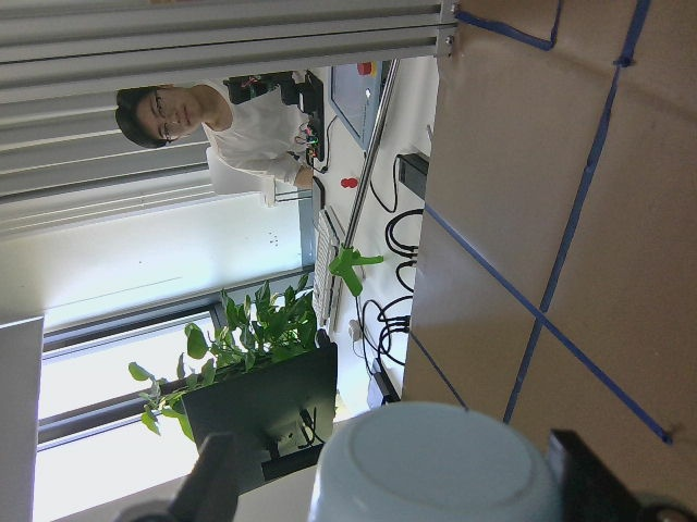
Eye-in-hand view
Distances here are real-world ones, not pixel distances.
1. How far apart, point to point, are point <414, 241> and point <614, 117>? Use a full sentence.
The segment joining point <414, 241> and point <614, 117> has a length of 49.5 centimetres.
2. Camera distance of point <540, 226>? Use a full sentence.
The distance from the camera to point <540, 226> is 48.9 centimetres.
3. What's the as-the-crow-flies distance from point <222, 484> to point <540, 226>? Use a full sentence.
The straight-line distance between point <222, 484> and point <540, 226> is 42.9 centimetres.
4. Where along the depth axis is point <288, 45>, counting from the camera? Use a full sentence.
Point <288, 45> sits 46.8 centimetres from the camera.
